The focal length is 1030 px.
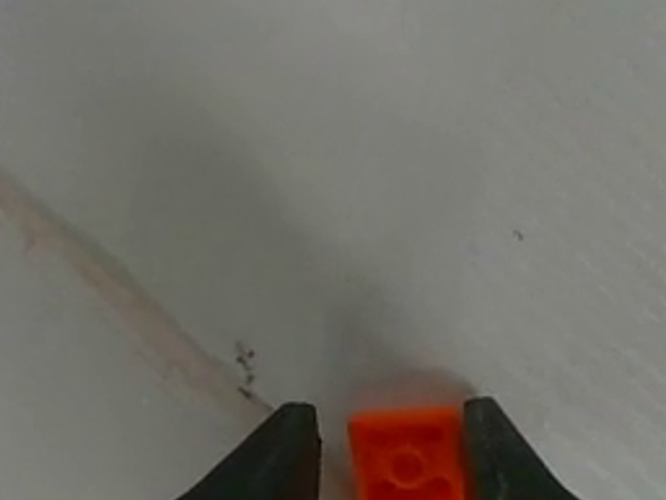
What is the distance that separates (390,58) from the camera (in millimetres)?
146

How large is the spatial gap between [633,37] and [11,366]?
0.345 feet

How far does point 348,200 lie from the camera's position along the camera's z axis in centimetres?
15.0

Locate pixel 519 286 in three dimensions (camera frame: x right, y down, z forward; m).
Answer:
(0.027, 0.005, 0.146)

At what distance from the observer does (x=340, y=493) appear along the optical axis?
0.155m

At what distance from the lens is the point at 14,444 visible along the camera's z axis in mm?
164

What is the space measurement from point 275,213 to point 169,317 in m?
0.023

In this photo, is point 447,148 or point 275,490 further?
point 447,148

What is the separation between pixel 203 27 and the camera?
152 millimetres

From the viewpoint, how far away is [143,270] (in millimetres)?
158

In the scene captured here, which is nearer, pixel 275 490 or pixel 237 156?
pixel 275 490

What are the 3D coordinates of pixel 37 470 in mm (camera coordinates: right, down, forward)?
(-46, 35, 164)

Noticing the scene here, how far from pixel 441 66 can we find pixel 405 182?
17 millimetres

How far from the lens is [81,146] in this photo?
158 millimetres

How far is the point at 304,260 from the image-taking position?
15.3 centimetres

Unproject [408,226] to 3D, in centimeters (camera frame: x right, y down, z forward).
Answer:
(1.1, -0.3, 14.9)

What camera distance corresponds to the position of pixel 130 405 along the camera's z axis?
0.523 ft

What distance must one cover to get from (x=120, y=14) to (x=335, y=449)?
72 millimetres

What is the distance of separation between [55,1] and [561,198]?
7.9 centimetres

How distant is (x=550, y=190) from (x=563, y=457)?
3.9 centimetres
